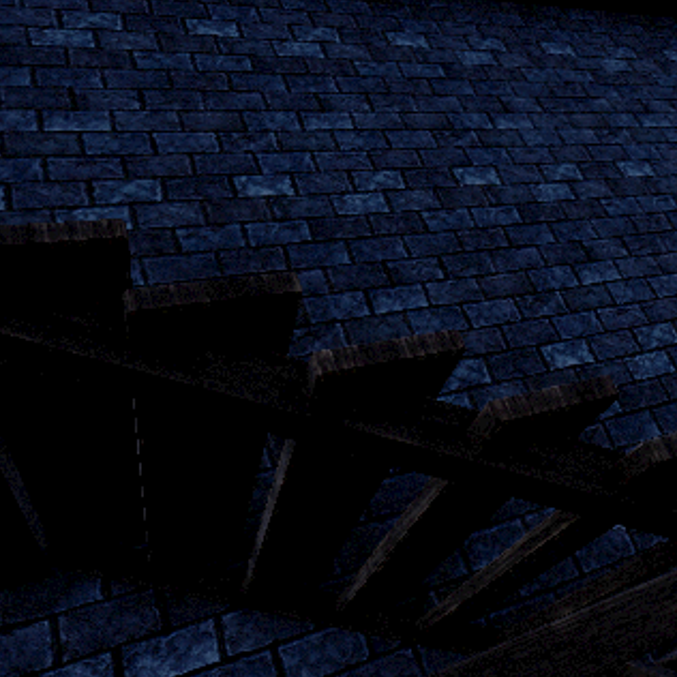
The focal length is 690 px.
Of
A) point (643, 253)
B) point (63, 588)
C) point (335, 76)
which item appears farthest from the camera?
point (335, 76)

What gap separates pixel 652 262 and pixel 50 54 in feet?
13.6

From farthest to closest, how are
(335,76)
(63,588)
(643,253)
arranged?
1. (335,76)
2. (643,253)
3. (63,588)

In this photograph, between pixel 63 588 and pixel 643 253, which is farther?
pixel 643 253

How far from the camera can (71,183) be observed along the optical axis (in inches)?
160

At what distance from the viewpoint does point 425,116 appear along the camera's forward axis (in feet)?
16.4

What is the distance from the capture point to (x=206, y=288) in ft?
4.86

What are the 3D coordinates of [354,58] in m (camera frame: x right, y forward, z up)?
(0.16, 5.19, 2.12)

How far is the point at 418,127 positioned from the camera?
4.91 m

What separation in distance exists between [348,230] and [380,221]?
0.77ft

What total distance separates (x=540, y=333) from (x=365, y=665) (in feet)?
7.03

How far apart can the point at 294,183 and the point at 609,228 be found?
2.27m

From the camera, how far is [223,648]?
292cm

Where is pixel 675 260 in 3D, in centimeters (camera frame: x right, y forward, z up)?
(251, 470, 59)

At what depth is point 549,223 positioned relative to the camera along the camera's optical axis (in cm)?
464

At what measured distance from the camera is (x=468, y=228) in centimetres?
446

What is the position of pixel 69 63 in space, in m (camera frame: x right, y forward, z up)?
(-1.58, 4.55, 1.70)

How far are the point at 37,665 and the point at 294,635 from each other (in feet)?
3.05

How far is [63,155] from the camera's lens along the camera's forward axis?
13.6 ft

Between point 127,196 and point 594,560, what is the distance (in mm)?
3198

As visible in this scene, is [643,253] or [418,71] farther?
[418,71]

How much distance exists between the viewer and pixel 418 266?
165 inches
